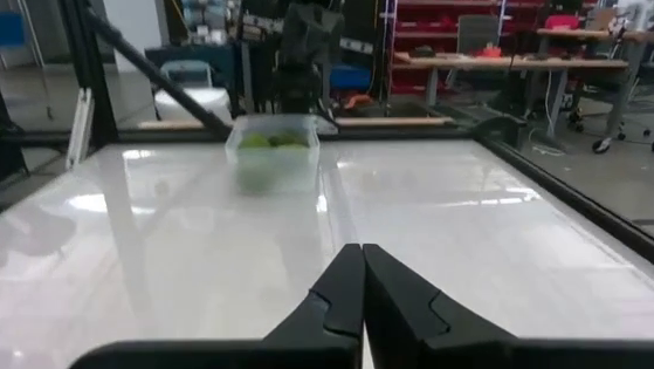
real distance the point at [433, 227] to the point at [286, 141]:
27 cm
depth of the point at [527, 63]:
314 cm
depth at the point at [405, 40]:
372 cm
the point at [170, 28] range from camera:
396 cm
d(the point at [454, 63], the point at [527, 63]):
60 cm
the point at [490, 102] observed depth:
364 cm
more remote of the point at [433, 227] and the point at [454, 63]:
the point at [454, 63]
